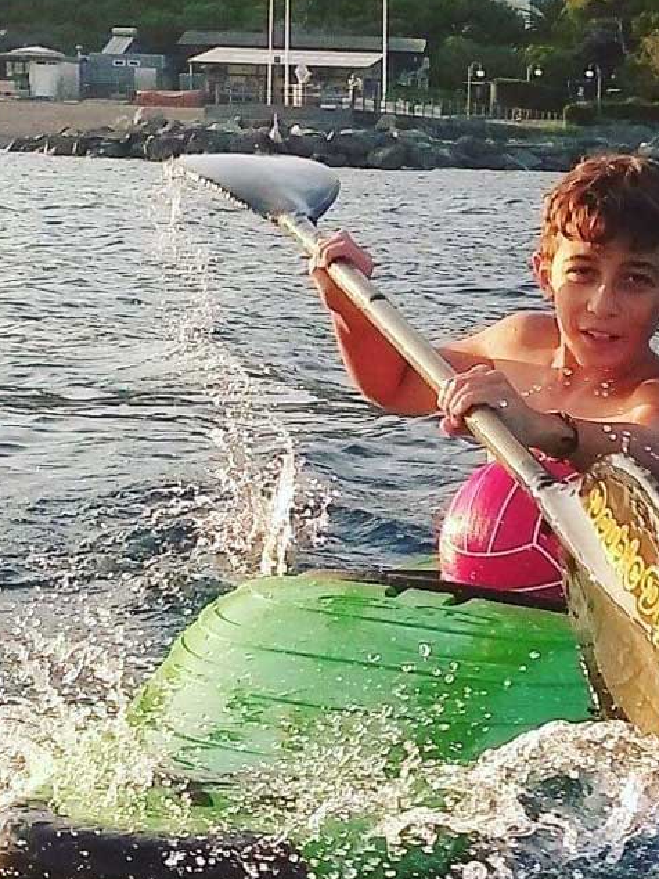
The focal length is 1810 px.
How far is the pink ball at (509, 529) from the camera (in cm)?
392.2
